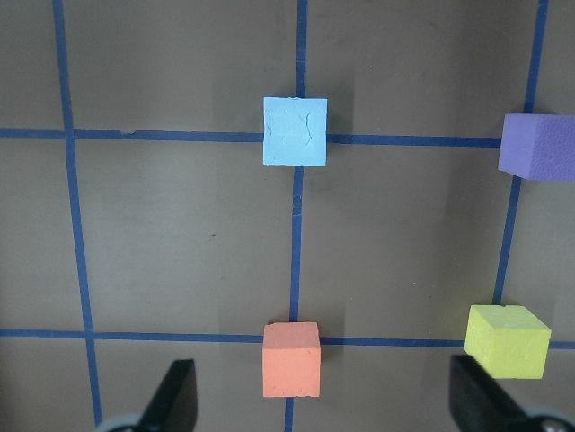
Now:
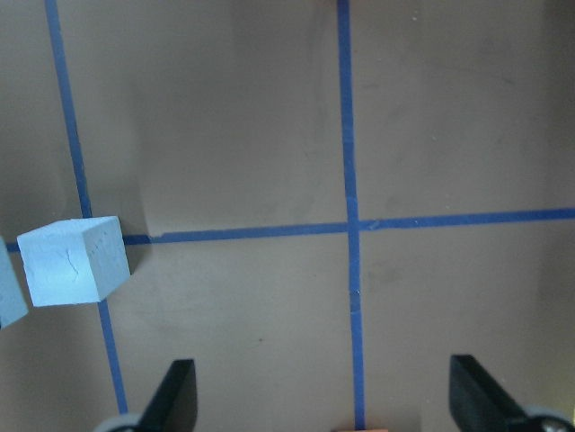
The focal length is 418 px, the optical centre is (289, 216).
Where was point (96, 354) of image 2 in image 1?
[60, 241]
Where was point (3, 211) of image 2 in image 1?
out of view
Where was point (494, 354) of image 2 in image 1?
[408, 258]
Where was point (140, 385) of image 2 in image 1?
[100, 273]
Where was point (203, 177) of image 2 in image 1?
[172, 83]
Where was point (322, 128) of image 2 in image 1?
[280, 48]
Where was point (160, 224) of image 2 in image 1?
[130, 122]
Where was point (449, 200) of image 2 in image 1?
[380, 122]
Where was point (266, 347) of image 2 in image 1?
[217, 243]
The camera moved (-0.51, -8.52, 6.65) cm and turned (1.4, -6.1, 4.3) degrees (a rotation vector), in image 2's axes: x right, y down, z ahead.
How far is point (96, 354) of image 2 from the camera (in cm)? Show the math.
Match in image 1: (60, 241)
Lens distortion: small
Corrected for the turn = (60, 241) rotated by (-1.4, 6.1, -4.3) degrees = (117, 264)
Shift in y = 264 - 354 = -90 px
Pixels from centre = 264 - 216 = 48 px
Depth = (focal length * move down - pixels from centre * move ahead) / shift = (418 * (-8.52) - 48 * 6.65) / (-90) = (-3561.36 - 319.2) / (-90) = -3880.56 / (-90) = 43.1 cm
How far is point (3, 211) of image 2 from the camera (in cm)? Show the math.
Match in image 1: out of view, so can't triangulate
Depth by eye: about 40.8 cm
